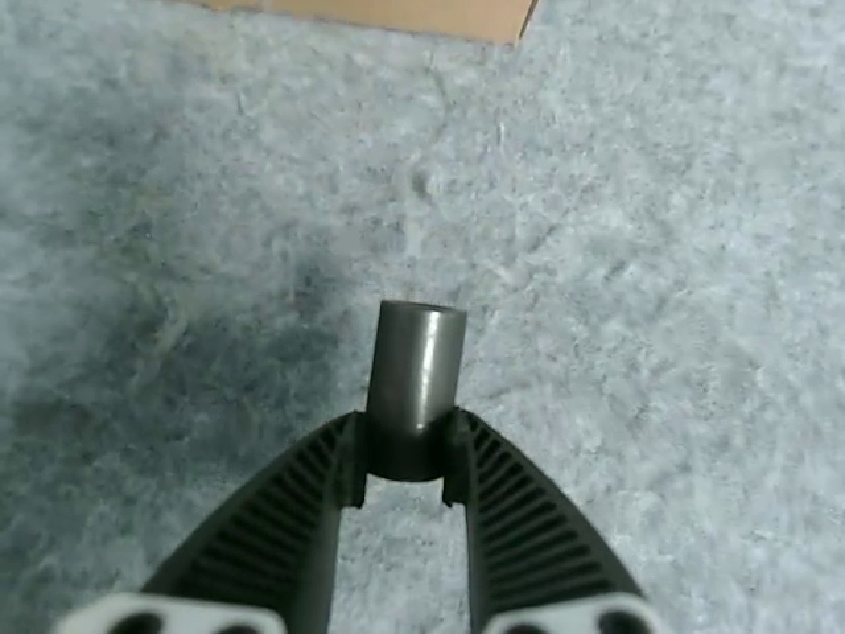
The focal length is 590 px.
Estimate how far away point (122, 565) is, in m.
0.154
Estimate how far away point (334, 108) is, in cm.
20.7
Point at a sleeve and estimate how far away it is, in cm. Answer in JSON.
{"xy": [419, 370], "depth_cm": 11.5}
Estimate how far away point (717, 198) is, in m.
0.221
